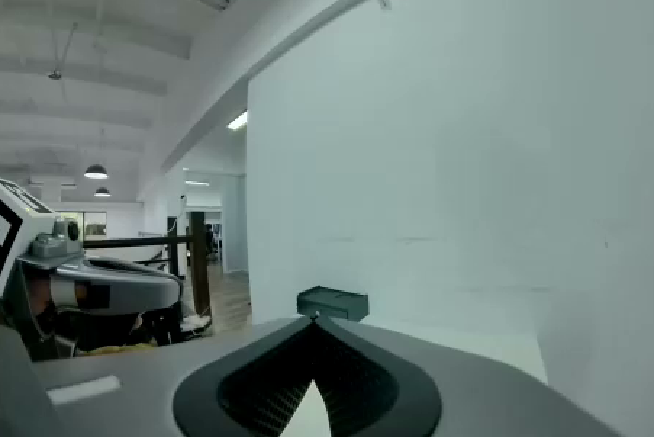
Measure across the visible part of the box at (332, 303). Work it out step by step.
Physical size ≈ 26.8 cm
Endpoints: (296, 299), (368, 307)
Size in pixels = sqrt((368 - 296)^2 + (307 - 299)^2) = 72 px
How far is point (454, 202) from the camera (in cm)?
57.3
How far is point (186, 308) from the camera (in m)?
2.247
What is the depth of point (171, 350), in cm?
6.6
